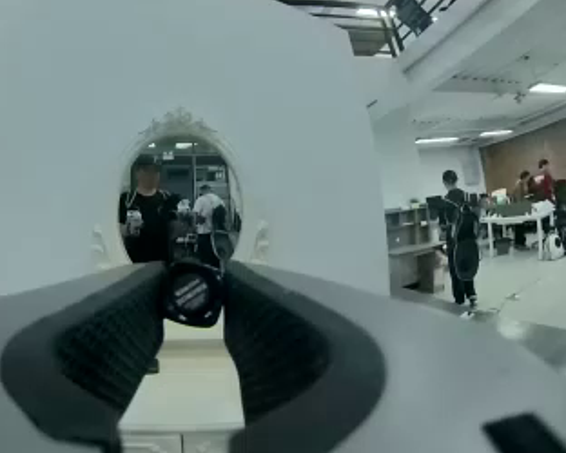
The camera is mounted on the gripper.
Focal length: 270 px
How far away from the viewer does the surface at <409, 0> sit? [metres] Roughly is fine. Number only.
2.72
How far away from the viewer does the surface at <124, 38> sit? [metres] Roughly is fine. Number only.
0.79
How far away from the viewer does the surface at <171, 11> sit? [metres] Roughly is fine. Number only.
0.85
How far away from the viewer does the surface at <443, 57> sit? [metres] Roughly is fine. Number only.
2.52
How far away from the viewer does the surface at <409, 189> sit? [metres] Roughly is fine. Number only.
4.38
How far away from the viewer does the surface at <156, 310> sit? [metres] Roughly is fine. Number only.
0.10
